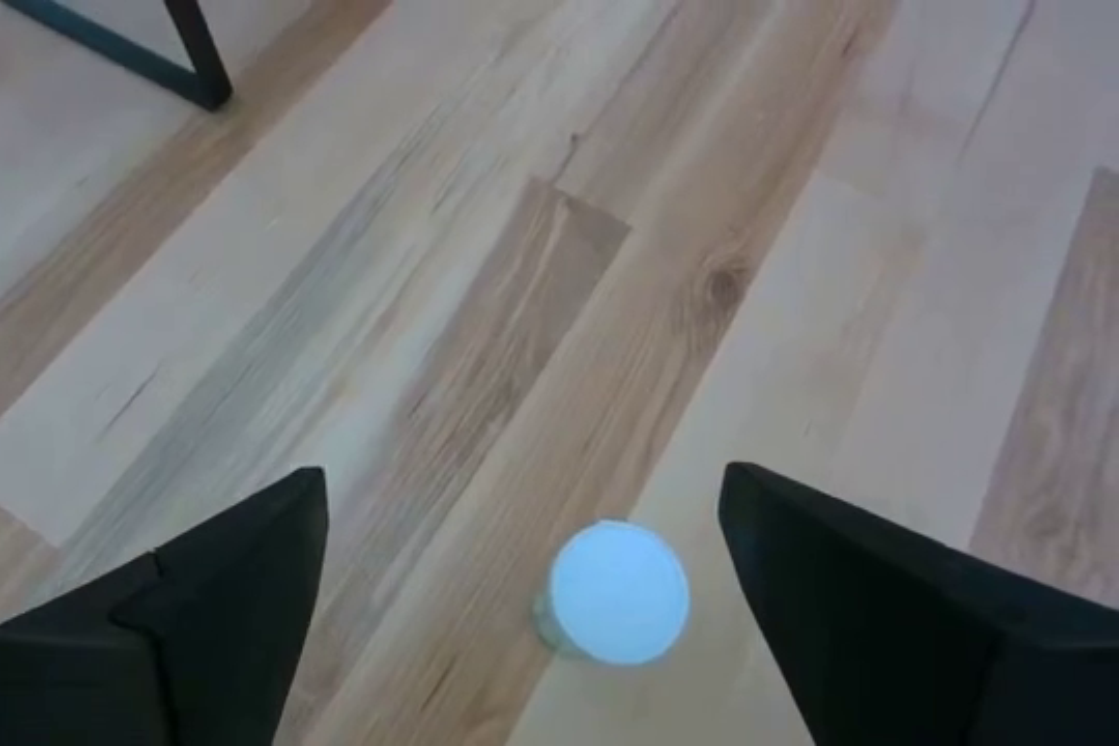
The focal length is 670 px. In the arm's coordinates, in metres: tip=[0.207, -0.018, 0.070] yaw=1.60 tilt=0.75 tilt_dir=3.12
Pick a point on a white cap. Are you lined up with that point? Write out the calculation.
White cap: at (618, 591)
Where the gripper would land if lowered vertically: (486, 567)
Gap right in the image ≈ 0.021 m
Gap up in the image ≈ -0.013 m
Image right, in the arm's axes = (cos(yaw), sin(yaw)) = (cos(1.60), sin(1.60)) = (-0.029, 1.000)
Image up, in the arm's axes = (-sin(yaw), cos(yaw)) = (-1.000, -0.029)
Move = gap right × image right + gap up × image up = 0.021 × (-0.029, 1.000) + (-0.013) × (-1.000, -0.029) = (0.012, 0.021) m
Target = tip + move = (0.207, -0.018) + (0.012, 0.021) = (0.219, 0.003) m
Distance to move = √(0.012² + 0.021²) = 0.024 m
Lined up (within 0.02 m)? 0.024 ≥ 0.02, so no
